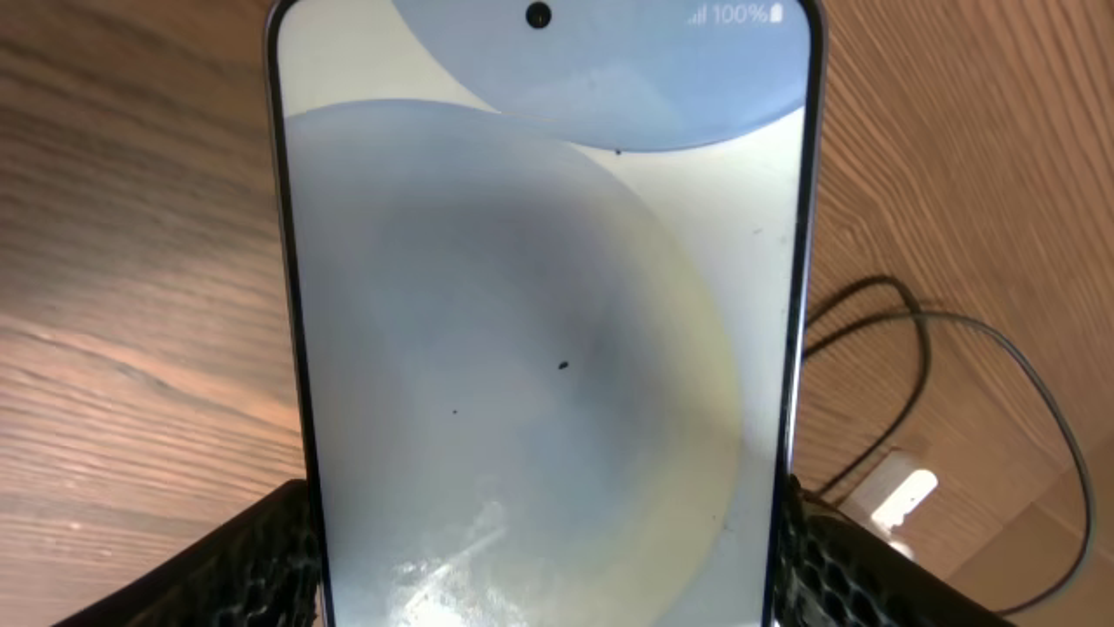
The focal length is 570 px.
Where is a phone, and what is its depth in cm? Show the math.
Location: (547, 154)
Edges: (291, 313), (803, 313)
Span in the image = 803 − 291 = 512 px
Real span ≈ 7.5 cm
Distance = focal length × real span / span in the image = 570 × 7.5 / 512 = 8.3 cm
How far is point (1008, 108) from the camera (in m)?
0.305
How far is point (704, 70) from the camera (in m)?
0.074
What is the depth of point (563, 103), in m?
0.076
